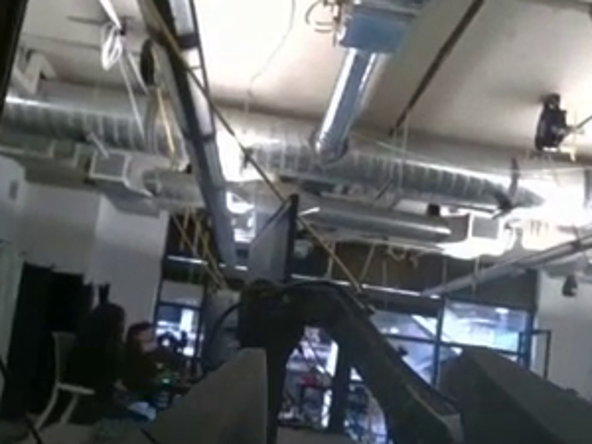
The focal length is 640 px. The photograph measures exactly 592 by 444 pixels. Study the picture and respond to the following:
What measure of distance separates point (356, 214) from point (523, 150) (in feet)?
4.650

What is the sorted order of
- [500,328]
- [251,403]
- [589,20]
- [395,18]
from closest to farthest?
[251,403]
[395,18]
[589,20]
[500,328]

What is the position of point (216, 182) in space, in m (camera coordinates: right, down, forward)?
(-0.564, -0.274, 4.599)

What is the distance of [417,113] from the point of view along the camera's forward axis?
14.531 feet

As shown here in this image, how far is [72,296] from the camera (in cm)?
525.3

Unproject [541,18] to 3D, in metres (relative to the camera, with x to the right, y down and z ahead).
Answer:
(1.244, -1.023, 3.271)

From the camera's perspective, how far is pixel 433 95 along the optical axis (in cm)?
416.9

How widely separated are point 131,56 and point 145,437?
4.095 metres

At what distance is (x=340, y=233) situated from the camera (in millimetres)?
5484

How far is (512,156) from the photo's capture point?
15.105ft

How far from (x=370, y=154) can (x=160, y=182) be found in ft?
5.857

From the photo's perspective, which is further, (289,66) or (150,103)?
(150,103)

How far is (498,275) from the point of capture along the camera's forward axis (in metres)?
5.364

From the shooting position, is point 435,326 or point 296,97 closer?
point 296,97

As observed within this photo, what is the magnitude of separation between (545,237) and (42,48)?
13.004 feet

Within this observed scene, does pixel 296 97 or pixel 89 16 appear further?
pixel 296 97

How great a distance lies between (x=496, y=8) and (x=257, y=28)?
124.5 centimetres

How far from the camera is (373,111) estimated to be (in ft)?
14.787

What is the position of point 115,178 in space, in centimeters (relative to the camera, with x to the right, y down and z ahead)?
(-140.4, -33.1, 505.5)

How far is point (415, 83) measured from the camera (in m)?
4.073

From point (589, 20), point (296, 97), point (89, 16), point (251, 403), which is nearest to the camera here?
point (251, 403)

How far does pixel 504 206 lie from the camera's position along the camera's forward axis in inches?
185.39

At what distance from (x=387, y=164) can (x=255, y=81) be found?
1.119 metres
